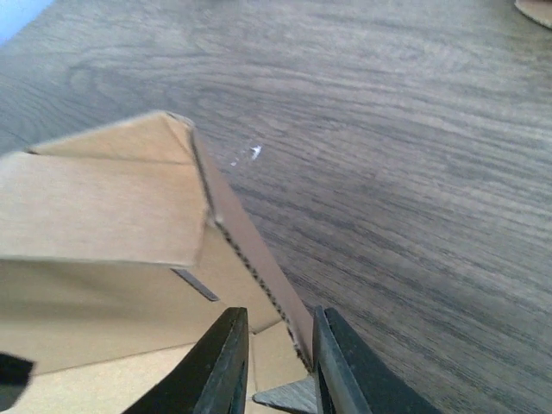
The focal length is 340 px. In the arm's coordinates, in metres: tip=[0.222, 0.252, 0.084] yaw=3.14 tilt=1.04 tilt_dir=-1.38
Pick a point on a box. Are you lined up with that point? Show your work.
Box: pixel (129, 241)
Where the gripper would land if lowered vertically: (279, 328)
Error right in the image ≈ -0.010 m
Error up in the image ≈ 0.003 m
Image right, in the arm's axes = (cos(yaw), sin(yaw)) = (cos(3.14), sin(3.14)) = (-1.000, 0.002)
Image up, in the arm's axes = (-sin(yaw), cos(yaw)) = (-0.002, -1.000)
Move = error right × image right + error up × image up = -0.010 × (-1.000, 0.002) + 0.003 × (-0.002, -1.000) = (0.010, -0.003) m
Target = tip + move = (0.222, 0.252) + (0.010, -0.003) = (0.232, 0.249) m
Length of the move = √(0.010² + (-0.003)²) = 0.010 m
Lined up (within 0.02 m)? 0.010 < 0.02, so yes
